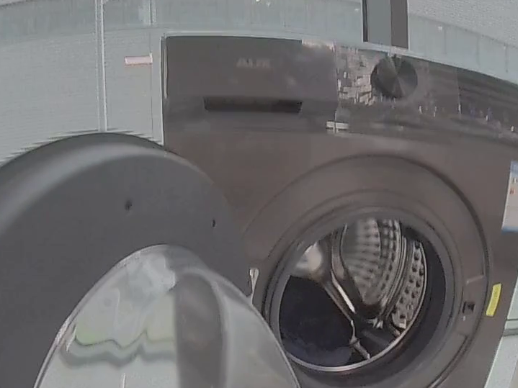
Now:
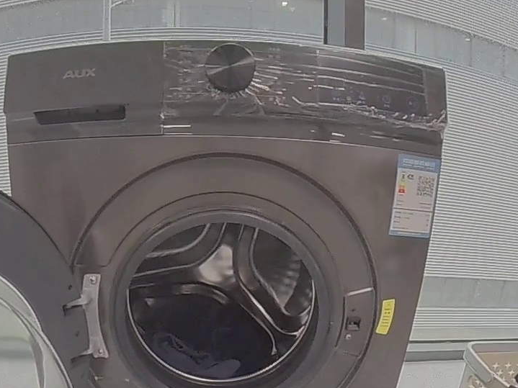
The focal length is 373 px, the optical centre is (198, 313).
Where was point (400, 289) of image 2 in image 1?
[504, 276]
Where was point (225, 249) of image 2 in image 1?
[320, 243]
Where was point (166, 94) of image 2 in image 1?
[339, 94]
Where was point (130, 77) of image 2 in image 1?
[305, 73]
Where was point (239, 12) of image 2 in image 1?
[287, 10]
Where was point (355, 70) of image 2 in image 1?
[481, 87]
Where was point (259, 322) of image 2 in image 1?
[343, 311]
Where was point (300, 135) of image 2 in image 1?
[443, 141]
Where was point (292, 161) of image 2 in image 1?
[437, 164]
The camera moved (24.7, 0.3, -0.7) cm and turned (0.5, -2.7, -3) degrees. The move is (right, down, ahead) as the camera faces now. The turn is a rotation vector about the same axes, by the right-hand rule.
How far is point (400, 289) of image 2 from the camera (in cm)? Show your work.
Match in image 1: (504, 276)
Lens distortion: too large to triangulate
Depth: about 50.0 cm
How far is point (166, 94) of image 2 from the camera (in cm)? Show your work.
Match in image 1: (339, 94)
Lens distortion: too large to triangulate
Depth: about 40.5 cm
